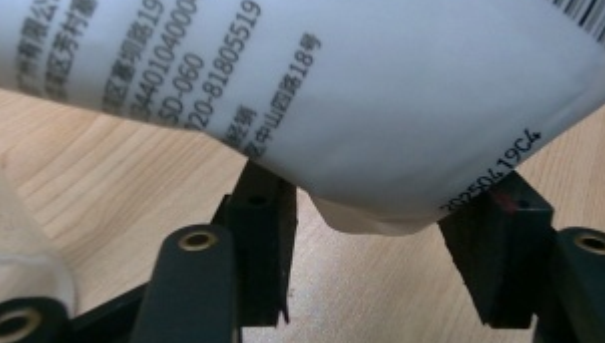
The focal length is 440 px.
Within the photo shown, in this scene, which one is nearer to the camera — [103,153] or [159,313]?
[159,313]

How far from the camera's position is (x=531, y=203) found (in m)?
0.071

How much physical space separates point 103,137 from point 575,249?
0.206m

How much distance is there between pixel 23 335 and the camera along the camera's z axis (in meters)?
0.055

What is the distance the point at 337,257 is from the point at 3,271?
0.101 metres

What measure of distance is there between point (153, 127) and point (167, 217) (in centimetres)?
6.2

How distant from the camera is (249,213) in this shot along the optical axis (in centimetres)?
7.3

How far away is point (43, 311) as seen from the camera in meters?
0.060

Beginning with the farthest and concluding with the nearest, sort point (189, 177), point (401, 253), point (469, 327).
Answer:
point (189, 177) > point (401, 253) > point (469, 327)

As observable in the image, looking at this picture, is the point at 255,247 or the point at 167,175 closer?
the point at 255,247

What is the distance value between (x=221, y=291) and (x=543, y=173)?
0.176m

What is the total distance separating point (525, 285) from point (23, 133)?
0.754ft

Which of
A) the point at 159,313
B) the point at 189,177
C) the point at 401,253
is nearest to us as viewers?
the point at 159,313

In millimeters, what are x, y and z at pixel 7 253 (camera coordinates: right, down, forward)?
(-80, 22, 123)

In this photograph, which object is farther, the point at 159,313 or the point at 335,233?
the point at 335,233

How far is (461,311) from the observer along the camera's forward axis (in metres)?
0.144

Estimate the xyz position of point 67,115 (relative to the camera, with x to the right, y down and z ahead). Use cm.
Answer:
(-12.1, -2.9, 22.9)

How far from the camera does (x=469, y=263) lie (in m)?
0.086

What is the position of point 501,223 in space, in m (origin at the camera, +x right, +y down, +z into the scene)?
(0.034, 0.009, 0.072)

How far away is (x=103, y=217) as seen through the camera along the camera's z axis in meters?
0.179

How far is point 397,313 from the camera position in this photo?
0.145 metres

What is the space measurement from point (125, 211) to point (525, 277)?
6.03 inches

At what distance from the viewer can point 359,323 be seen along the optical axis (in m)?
0.143
